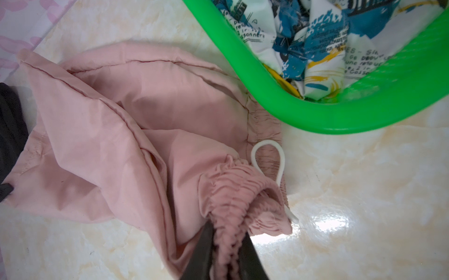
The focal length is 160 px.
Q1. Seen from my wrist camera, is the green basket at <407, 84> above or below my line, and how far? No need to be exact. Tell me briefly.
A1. About 7 centimeters up.

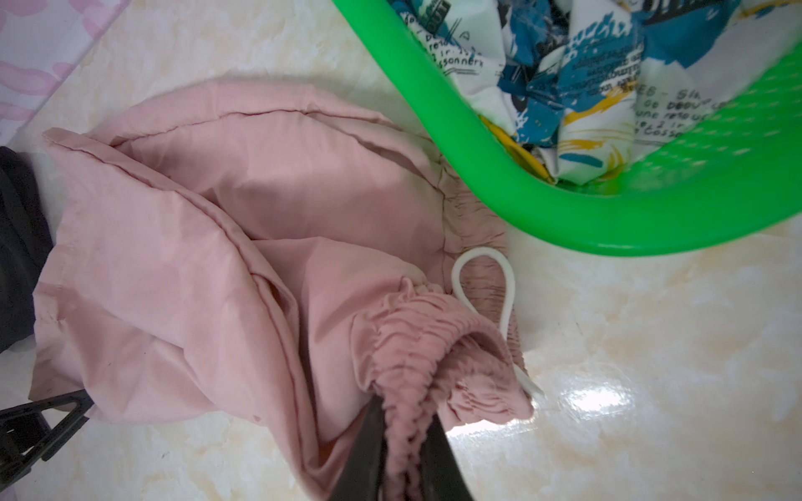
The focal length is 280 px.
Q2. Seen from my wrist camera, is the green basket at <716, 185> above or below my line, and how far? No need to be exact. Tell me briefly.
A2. About 7 centimeters up.

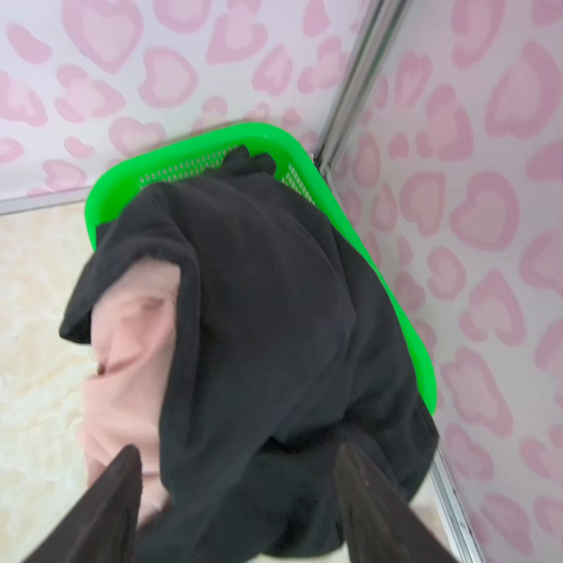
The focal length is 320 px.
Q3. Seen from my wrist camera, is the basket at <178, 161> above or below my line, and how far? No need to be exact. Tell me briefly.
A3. About 4 centimeters up.

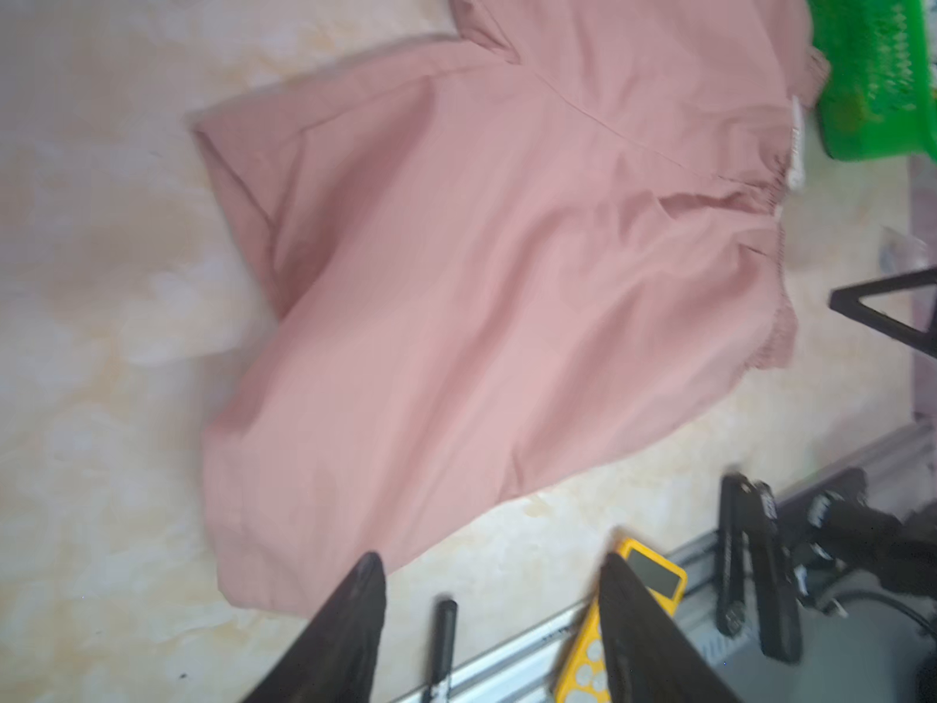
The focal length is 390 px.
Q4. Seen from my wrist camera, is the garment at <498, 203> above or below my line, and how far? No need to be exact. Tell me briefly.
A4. About 5 centimeters up.

